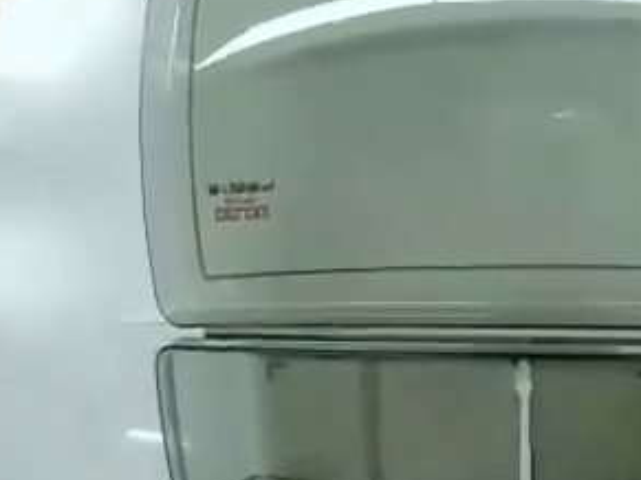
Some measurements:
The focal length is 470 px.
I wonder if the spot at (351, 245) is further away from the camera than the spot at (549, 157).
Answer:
Yes
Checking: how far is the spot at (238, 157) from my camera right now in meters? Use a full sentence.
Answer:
The spot at (238, 157) lies at roughly 0.13 m from the camera.
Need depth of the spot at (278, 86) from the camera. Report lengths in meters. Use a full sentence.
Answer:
In camera coordinates, the spot at (278, 86) has a depth of 0.12 m.
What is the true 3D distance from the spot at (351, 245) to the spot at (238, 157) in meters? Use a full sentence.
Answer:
The distance from the spot at (351, 245) to the spot at (238, 157) is 0.04 m.
